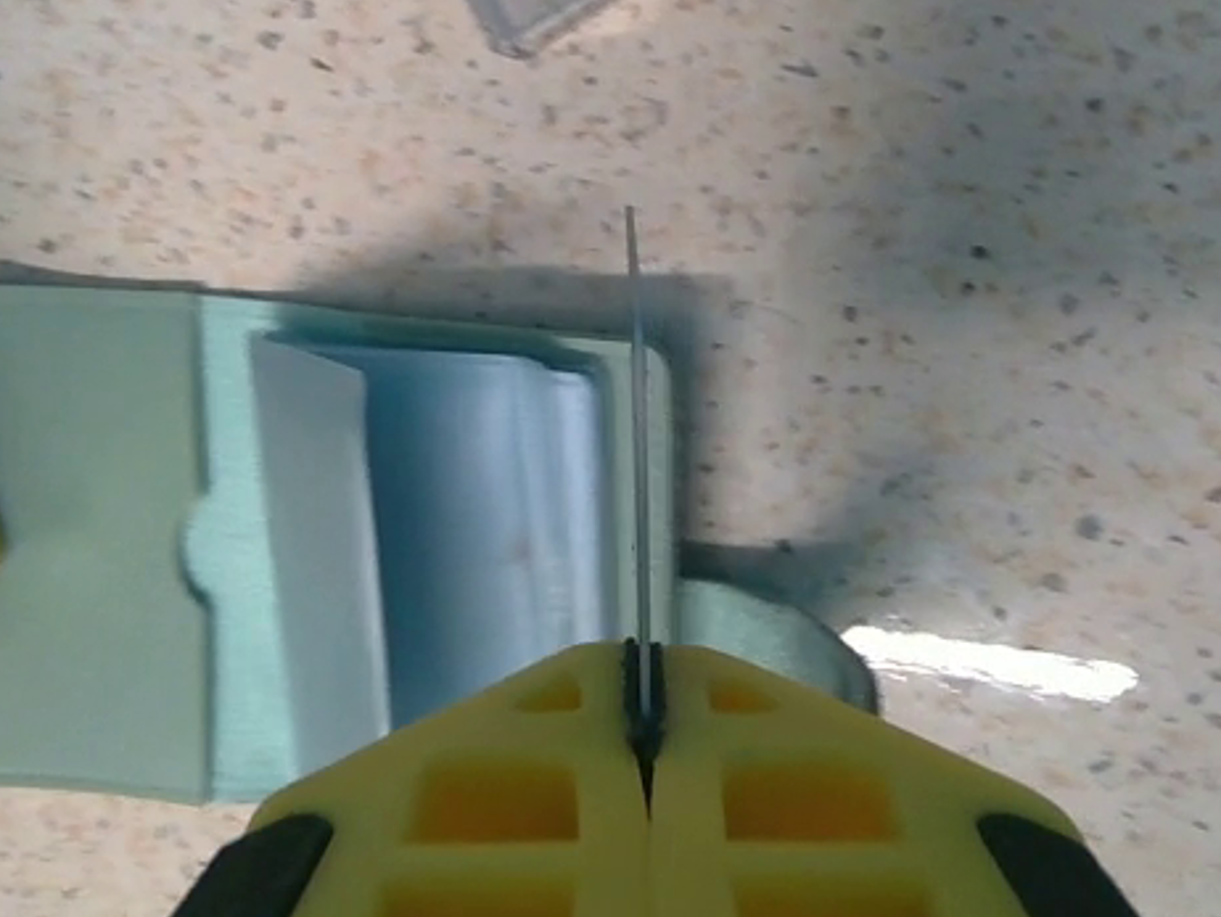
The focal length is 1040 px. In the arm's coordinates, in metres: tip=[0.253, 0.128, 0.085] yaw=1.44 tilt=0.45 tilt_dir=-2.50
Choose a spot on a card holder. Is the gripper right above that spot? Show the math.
Card holder: pixel (80, 574)
Where the gripper would land: (805, 465)
Error right in the image ~ -0.149 m
Error up in the image ~ -0.034 m
Image right, in the arm's axes = (cos(yaw), sin(yaw)) = (cos(1.44), sin(1.44)) = (0.130, 0.991)
Image up, in the arm's axes = (-sin(yaw), cos(yaw)) = (-0.991, 0.130)
Move = error right * image right + error up * image up = -0.149 * (0.130, 0.991) + (-0.034) * (-0.991, 0.130) = (0.014, -0.152) m
New position = tip + move = (0.253, 0.128) + (0.014, -0.152) = (0.267, -0.024) m
Distance to move = sqrt(0.014**2 + (-0.152)**2) = 0.153 m
Lined up (within 0.02 m)? 0.153 >= 0.02, so no
